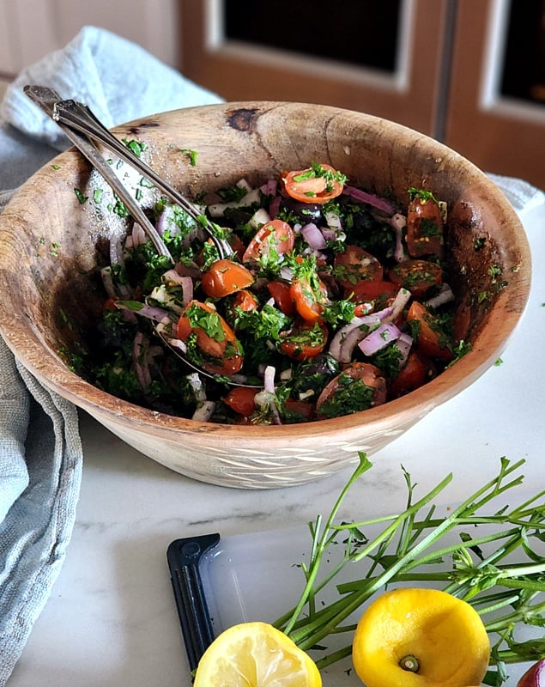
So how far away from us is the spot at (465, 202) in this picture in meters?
Estimated at 0.716 meters.
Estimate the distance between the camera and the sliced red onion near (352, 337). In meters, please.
Approximately 0.685 meters.
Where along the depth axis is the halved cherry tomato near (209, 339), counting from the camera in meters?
That's 0.669 meters.
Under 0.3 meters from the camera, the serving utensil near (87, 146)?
No
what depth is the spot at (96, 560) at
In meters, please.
The depth is 0.639 meters.
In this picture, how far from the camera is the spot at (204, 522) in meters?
Close to 0.656 meters.
